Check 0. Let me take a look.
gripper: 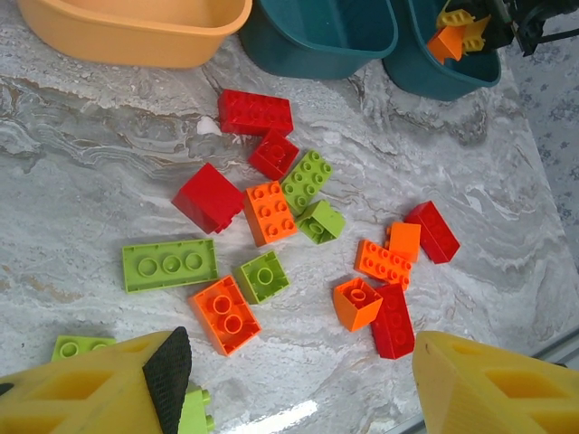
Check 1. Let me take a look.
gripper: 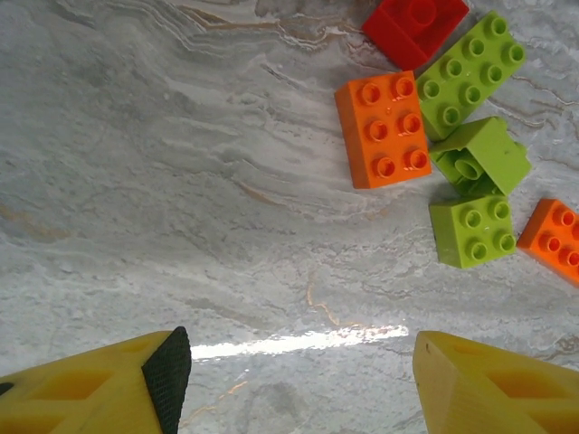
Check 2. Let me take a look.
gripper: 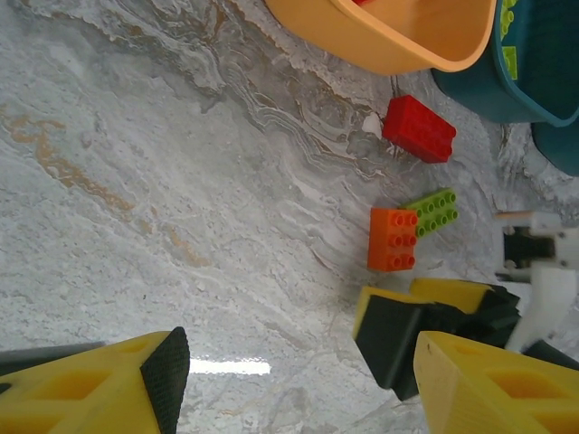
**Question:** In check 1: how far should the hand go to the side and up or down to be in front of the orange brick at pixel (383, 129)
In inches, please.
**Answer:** It needs 1.4 inches to the right and 1.6 inches up.

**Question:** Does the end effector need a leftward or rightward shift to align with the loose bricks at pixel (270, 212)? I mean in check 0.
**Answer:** Left!

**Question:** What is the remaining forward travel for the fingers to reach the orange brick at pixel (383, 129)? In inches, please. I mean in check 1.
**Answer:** 3.5 inches or so.

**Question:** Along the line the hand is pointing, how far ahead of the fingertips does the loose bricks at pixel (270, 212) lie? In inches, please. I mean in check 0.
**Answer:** Something like 7.6 inches.

